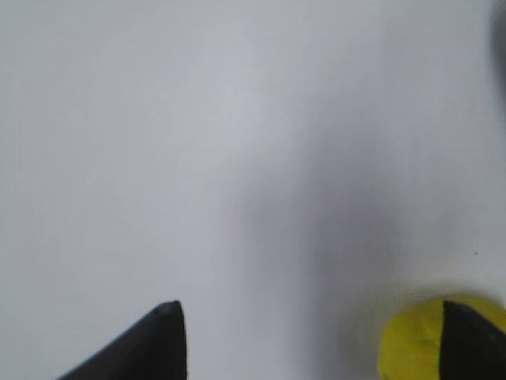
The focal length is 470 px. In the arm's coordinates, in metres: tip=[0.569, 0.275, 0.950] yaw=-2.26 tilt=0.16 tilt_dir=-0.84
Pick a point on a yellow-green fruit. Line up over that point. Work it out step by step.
Yellow-green fruit: pixel (418, 357)
Going straight down, the gripper lands at: (303, 204)
Offset right in the picture ≈ 0.064 m
Offset up in the picture ≈ -0.074 m
Picture right, in the arm's axes = (cos(yaw), sin(yaw)) = (cos(-2.26), sin(-2.26)) = (-0.636, -0.772)
Picture up, in the arm's axes = (-sin(yaw), cos(yaw)) = (0.772, -0.636)
Move = offset right · picture right + offset up · picture up = 0.064 · (-0.636, -0.772) + (-0.074) · (0.772, -0.636) = (-0.098, -0.002) m
New position = tip + move = (0.569, 0.275) + (-0.098, -0.002) = (0.471, 0.273) m
Distance to move = √((-0.098)² + (-0.002)²) = 0.098 m
Lined up before moving (within 0.02 m)? 0.098 ≥ 0.02, so no
